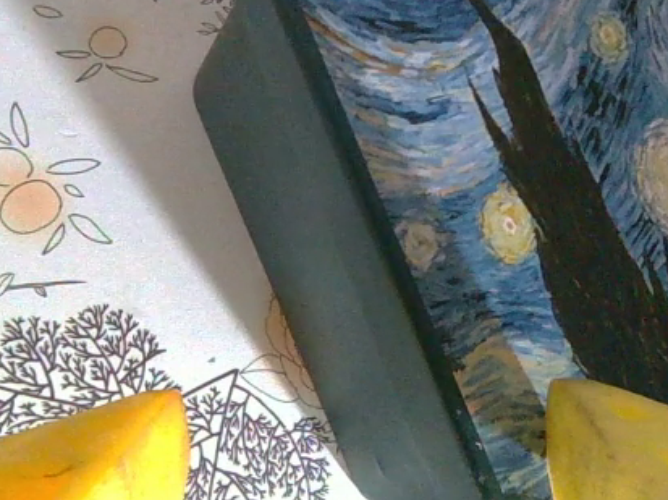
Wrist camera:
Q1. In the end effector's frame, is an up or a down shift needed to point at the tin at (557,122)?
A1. Up

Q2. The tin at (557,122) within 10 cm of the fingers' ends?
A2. Yes

